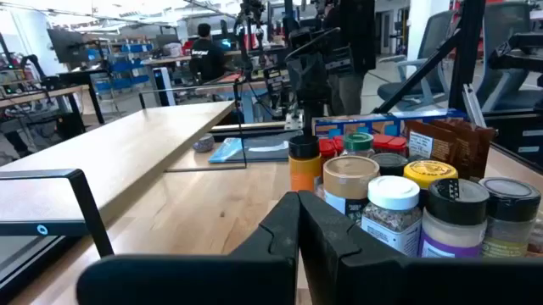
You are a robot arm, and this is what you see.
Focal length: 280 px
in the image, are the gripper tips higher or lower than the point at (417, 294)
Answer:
higher
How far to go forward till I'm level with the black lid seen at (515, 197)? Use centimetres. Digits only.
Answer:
10
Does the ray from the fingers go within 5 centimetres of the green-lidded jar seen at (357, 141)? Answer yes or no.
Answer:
no
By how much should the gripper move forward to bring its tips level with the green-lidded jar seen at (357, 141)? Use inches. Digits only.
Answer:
10
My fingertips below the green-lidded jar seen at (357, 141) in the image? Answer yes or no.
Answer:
yes
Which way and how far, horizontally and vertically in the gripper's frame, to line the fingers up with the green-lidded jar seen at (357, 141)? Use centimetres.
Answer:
right: 10; down: 6
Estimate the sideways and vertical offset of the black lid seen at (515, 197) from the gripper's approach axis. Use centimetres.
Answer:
right: 19; down: 6
